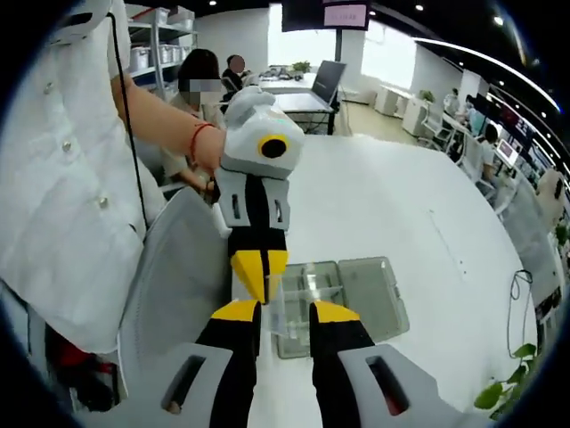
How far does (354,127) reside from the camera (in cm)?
281.2

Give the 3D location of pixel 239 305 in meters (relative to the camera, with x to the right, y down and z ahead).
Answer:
(-0.026, 0.048, 0.094)

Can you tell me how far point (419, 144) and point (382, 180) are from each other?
324.9 centimetres

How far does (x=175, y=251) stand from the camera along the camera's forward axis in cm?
27.1

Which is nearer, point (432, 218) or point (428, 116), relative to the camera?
point (432, 218)

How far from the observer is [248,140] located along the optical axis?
14.8 cm

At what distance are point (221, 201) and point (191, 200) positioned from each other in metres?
0.195

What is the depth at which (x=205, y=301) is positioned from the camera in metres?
0.292

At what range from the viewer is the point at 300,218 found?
17.78 inches

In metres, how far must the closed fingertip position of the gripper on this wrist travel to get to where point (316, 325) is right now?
0.048

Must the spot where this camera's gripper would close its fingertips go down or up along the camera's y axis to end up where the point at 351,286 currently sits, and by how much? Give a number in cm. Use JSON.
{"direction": "down", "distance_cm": 6.0}

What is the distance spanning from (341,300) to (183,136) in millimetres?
363

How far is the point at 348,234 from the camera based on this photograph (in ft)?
1.379

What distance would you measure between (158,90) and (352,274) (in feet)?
7.539

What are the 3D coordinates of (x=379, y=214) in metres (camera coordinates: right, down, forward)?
(0.254, -0.010, 0.465)

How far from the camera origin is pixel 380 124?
3096 millimetres

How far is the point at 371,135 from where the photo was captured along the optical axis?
8.567 feet

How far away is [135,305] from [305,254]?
1.066 ft

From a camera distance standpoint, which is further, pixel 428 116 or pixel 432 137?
pixel 432 137

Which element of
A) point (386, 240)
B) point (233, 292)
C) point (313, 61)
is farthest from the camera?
point (313, 61)

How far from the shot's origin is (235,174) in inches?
7.03

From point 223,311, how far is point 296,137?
5.73 inches

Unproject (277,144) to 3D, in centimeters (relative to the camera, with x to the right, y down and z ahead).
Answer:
(-0.7, -6.4, 15.6)

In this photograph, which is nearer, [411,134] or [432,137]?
[432,137]

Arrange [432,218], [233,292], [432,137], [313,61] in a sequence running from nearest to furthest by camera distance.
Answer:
1. [233,292]
2. [432,218]
3. [432,137]
4. [313,61]

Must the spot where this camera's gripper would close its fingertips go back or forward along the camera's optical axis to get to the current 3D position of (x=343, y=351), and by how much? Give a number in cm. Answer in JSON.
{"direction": "back", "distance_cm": 6.8}

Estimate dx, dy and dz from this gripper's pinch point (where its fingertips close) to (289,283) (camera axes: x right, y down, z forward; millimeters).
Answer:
(2, 62, 214)
